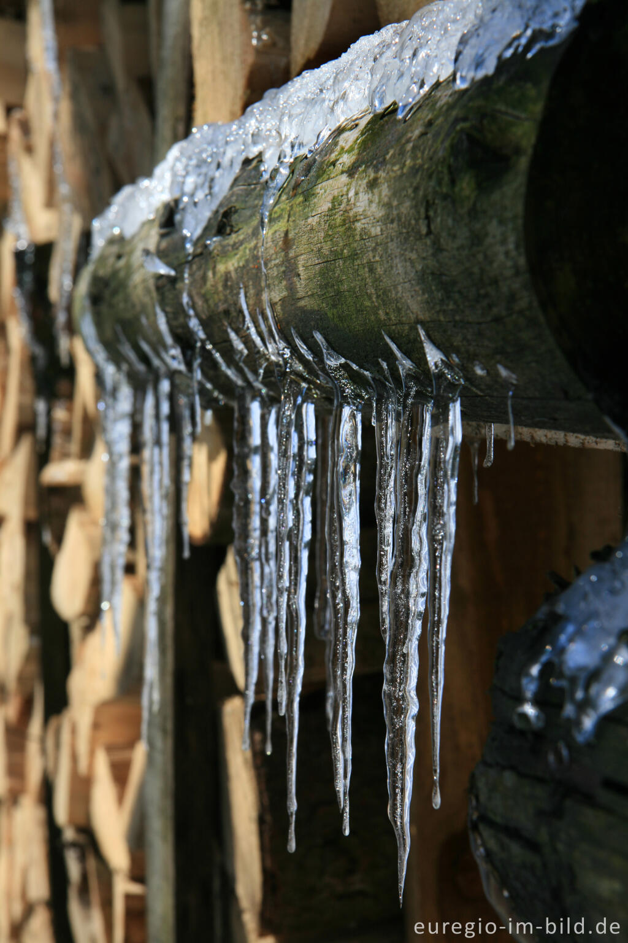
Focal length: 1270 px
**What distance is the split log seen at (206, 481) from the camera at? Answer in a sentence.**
By my estimate, the split log seen at (206, 481) is 104.0 centimetres from the camera.

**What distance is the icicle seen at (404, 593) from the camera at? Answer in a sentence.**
By my estimate, the icicle seen at (404, 593) is 64.5 centimetres from the camera.

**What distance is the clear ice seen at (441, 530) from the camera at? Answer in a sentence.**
By my estimate, the clear ice seen at (441, 530) is 61.5 centimetres from the camera.

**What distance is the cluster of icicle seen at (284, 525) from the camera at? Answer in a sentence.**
By my estimate, the cluster of icicle seen at (284, 525) is 73.1 centimetres from the camera.

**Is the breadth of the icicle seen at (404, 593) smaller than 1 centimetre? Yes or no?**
no

